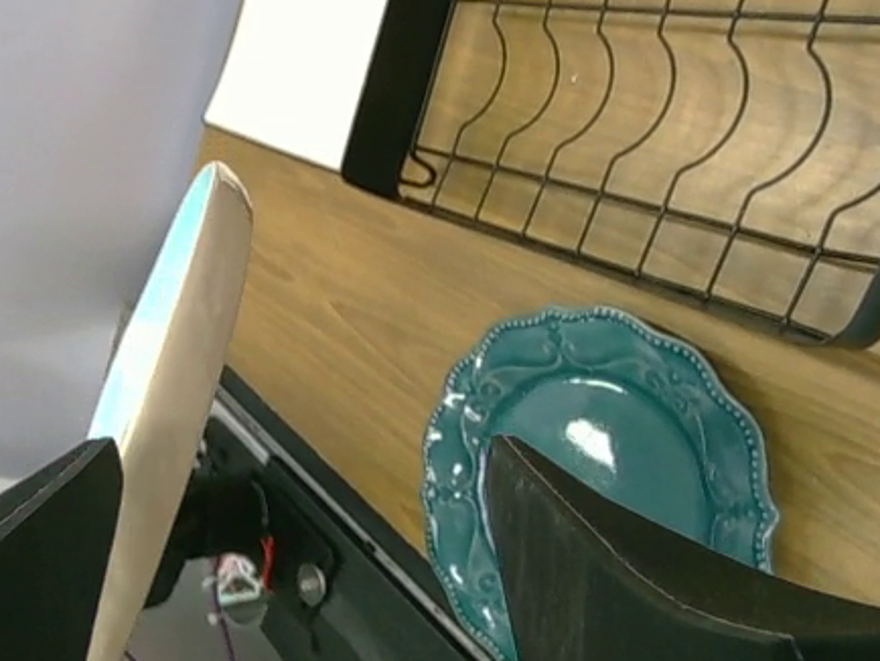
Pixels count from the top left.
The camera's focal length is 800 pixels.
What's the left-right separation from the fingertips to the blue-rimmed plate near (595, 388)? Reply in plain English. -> 14.5 cm right or so.
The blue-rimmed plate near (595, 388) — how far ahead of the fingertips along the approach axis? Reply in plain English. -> Roughly 16.9 cm ahead of the tips.
